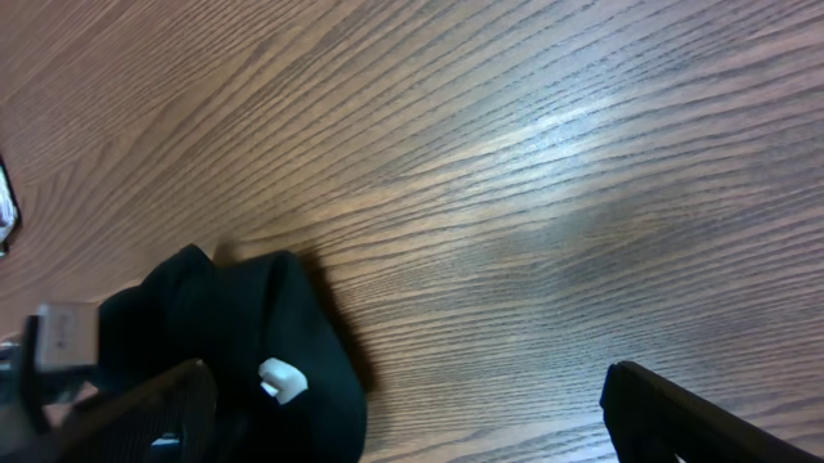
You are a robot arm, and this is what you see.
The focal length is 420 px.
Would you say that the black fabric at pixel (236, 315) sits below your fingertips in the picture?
No.
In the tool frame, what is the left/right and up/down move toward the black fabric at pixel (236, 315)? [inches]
Aligning the claw with the black fabric at pixel (236, 315) in the tool frame takes 4.5 in left and 3.8 in down.
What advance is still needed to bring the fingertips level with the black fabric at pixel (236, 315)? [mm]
Approx. 155 mm.
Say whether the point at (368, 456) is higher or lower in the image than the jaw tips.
The point at (368, 456) is lower in the image.
